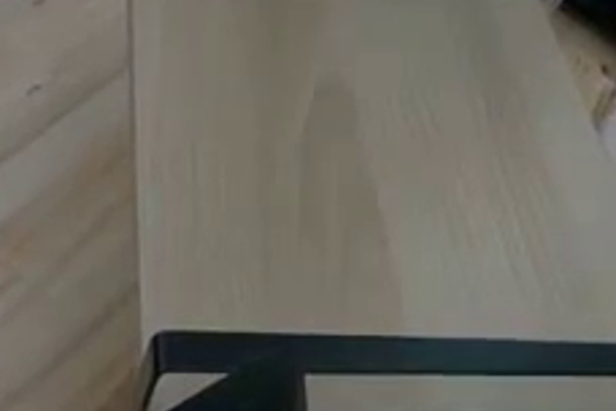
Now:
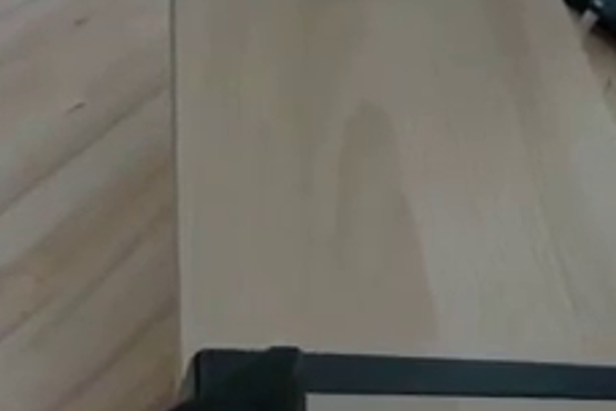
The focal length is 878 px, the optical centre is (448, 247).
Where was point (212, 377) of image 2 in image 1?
[174, 360]
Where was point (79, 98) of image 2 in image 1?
[38, 79]
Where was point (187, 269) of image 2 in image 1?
[147, 250]
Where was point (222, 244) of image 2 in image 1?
[183, 225]
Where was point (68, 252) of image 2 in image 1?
[29, 236]
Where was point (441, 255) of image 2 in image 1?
[407, 234]
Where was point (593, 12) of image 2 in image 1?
out of view
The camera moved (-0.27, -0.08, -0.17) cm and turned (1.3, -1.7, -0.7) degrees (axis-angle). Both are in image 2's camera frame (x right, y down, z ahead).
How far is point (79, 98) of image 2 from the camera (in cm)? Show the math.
Same point in image 1: (38, 79)
Lens distortion: small
With the camera's turn undone = (38, 79) rotated by (-1.3, 1.7, 0.7) degrees = (73, 97)
Disparity in x = 73 - 79 = -6 px, too small to triangulate
Estimated depth: about 47.0 cm
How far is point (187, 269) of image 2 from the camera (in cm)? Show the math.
Same point in image 1: (147, 250)
Lens distortion: small
With the camera's turn undone = (147, 250) rotated by (-1.3, 1.7, 0.7) degrees = (176, 266)
Disparity in x = 176 - 187 = -11 px
Pixels from centre = 176 - 448 = -272 px
Depth = (focal length * move right - pixels from centre * move ahead) / disparity = (878 * (-0.27) - (-272) * (-0.17)) / (-11) = (-237.06 - 46.24) / (-11) = -283.3 / (-11) = 25.8 cm
